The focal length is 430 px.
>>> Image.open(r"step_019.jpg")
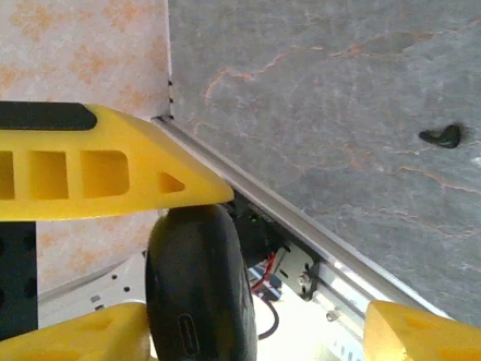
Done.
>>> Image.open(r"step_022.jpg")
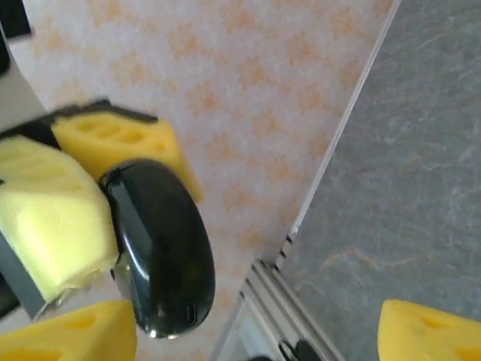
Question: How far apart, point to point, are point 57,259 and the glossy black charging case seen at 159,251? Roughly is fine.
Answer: ~29 millimetres

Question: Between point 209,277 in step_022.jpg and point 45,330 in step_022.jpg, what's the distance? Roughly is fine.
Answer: ~40 millimetres

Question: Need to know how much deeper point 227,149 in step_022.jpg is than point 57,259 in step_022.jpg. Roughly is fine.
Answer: ~634 millimetres

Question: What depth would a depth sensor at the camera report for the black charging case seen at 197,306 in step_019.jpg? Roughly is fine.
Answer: ~90 millimetres

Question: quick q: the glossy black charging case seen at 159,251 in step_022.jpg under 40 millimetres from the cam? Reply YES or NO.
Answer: NO

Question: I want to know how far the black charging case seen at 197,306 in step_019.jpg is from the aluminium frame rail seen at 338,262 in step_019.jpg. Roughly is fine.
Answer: ~373 millimetres

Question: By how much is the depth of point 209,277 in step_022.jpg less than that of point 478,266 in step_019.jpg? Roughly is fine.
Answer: 202 millimetres

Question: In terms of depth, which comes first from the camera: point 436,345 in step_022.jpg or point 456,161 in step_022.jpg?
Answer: Point 436,345 in step_022.jpg

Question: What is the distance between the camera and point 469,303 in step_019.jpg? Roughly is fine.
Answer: ~325 millimetres

